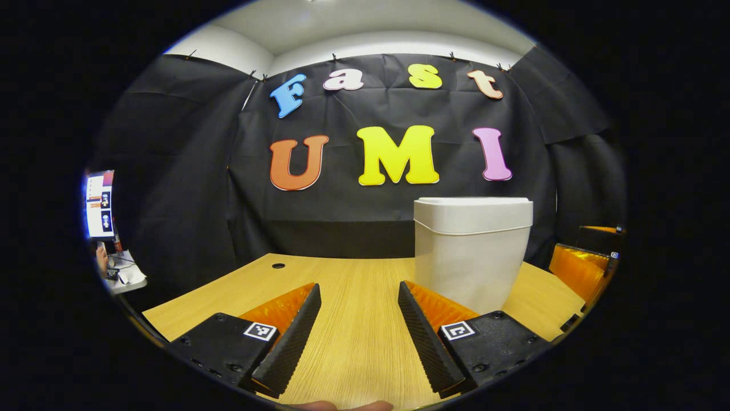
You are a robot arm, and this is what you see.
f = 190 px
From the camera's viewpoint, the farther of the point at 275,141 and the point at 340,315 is the point at 275,141.
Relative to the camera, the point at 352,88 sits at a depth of 727 millimetres.
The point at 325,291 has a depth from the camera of 418 millimetres.
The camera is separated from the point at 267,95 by 742 millimetres.
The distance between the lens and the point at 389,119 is 706 millimetres.
